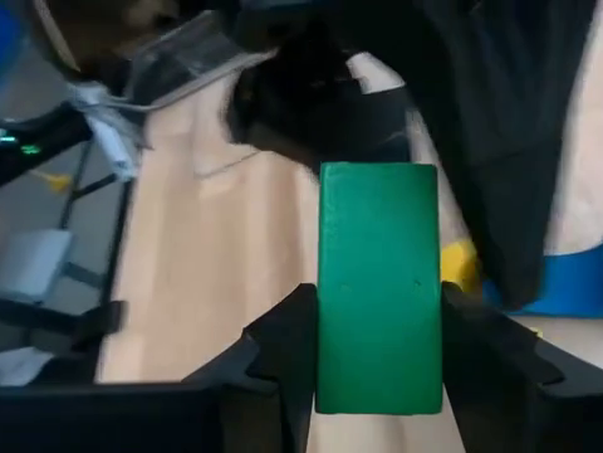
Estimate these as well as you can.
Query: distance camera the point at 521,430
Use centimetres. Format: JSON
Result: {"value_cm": 6.0}
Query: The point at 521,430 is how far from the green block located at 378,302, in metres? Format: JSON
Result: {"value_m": 0.039}
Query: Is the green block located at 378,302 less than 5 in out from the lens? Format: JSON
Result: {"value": true}
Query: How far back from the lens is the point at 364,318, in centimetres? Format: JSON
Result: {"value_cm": 9.1}
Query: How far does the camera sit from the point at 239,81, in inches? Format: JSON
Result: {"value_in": 5.9}
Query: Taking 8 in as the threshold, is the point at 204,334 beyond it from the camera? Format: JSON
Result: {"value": true}
